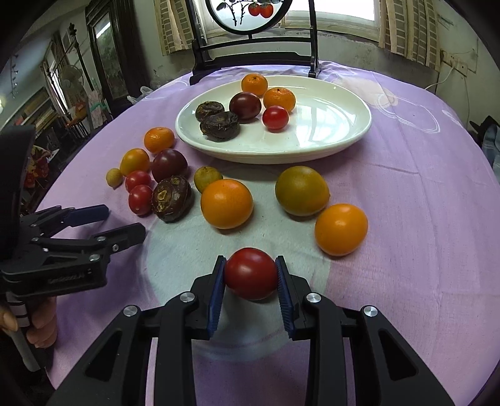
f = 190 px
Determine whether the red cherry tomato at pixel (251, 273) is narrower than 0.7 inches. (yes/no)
No
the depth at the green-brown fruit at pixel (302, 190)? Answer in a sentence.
It's about 5.1 inches away.
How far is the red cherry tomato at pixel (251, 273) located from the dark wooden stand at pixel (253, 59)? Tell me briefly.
About 21.6 inches.
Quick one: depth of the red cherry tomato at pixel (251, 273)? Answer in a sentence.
That's 4.0 inches.
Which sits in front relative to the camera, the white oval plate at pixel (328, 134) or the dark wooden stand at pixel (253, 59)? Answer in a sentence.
That would be the white oval plate.
